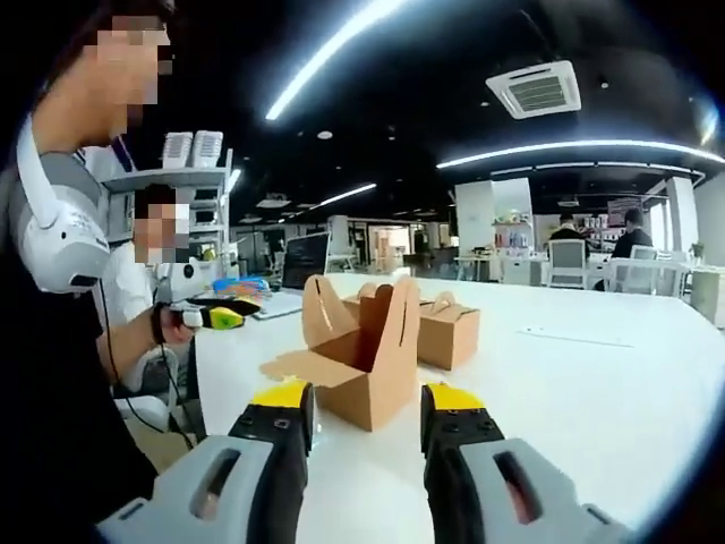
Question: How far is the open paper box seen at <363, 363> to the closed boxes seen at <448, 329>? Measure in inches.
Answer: About 5.5 in.

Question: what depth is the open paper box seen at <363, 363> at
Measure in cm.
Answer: That's 34.3 cm.

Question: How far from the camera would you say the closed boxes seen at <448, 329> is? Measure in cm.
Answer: I'd estimate 34.3 cm.

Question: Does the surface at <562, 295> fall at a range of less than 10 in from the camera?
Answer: nope

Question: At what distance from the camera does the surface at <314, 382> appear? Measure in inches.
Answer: Approximately 7.5 in.

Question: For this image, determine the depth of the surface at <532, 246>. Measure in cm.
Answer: It's about 306.7 cm away.

